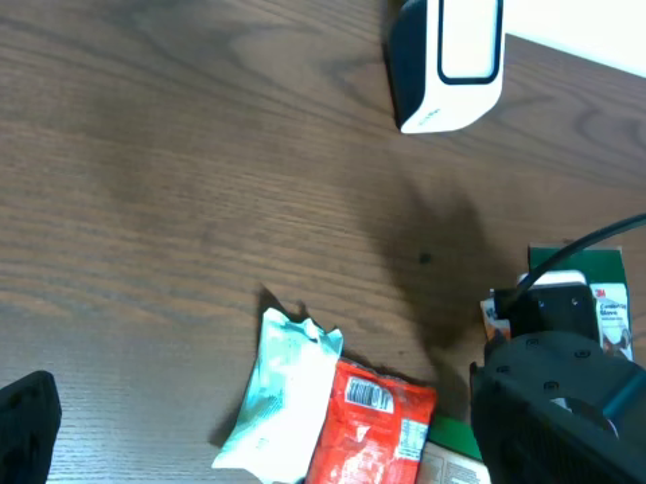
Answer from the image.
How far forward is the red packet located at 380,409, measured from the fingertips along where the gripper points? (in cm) 19 cm
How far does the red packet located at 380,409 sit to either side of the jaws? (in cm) Right: 10 cm
